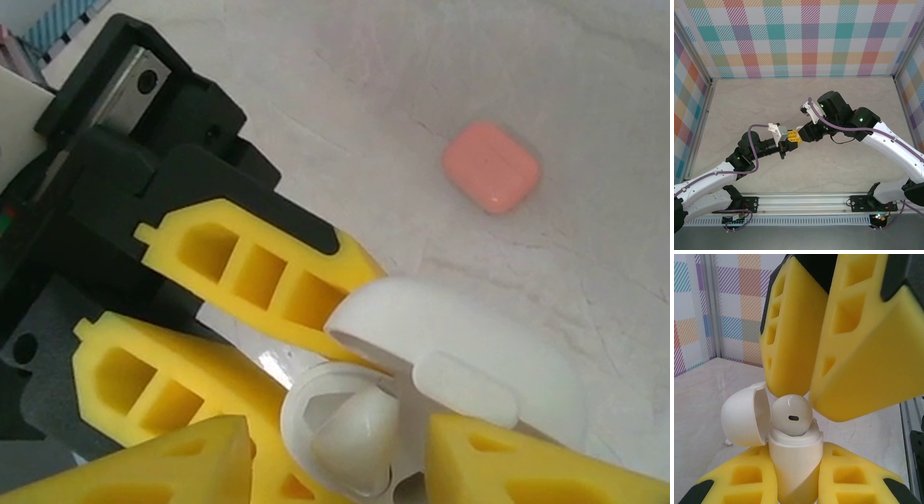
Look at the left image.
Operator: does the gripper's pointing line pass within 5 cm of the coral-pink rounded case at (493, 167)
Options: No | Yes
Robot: No
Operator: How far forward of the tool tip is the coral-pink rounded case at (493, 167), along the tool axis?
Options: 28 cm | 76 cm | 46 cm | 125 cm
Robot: 28 cm
